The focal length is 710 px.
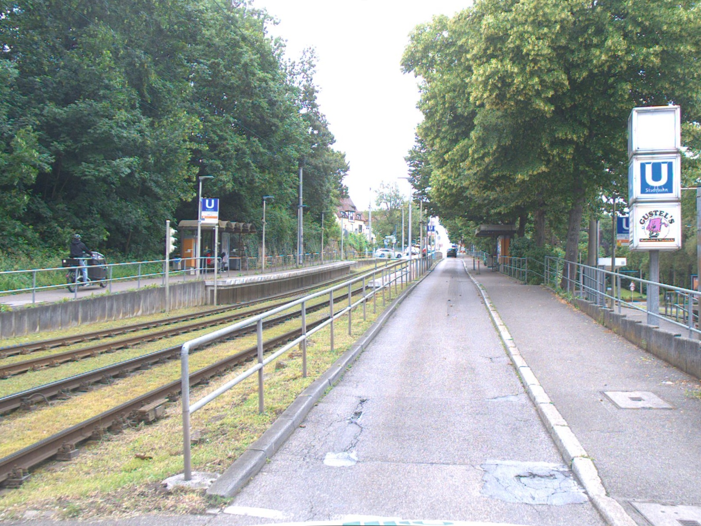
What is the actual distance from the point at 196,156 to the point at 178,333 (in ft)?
79.4

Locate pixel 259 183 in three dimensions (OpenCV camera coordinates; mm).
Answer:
(-5429, -4493, 42271)

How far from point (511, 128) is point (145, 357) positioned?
1154 centimetres

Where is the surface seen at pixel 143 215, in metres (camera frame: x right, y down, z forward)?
(-9.19, -2.03, 31.57)

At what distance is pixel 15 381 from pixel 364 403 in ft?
20.9

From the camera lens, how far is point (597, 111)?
742 inches

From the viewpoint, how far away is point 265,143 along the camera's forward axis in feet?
151

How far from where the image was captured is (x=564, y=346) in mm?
11273

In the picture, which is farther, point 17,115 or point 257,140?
point 257,140

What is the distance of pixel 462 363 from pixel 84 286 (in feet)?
53.1

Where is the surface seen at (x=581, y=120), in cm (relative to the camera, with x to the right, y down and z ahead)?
(628, -369, 1916)

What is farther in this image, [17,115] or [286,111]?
[286,111]

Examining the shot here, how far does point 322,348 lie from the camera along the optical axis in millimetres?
11083

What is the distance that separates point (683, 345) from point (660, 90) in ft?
36.0

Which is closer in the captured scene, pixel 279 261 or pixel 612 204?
pixel 612 204

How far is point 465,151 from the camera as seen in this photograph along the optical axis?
20.4m

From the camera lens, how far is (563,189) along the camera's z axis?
20501mm

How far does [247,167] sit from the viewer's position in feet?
133

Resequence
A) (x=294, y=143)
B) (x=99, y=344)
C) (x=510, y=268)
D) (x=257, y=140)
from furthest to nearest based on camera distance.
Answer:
(x=294, y=143), (x=257, y=140), (x=510, y=268), (x=99, y=344)

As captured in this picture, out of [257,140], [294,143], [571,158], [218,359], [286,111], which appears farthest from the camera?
[294,143]

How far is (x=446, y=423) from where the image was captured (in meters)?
6.71

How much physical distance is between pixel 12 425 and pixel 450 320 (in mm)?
9862

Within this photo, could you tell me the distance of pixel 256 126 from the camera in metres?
41.7
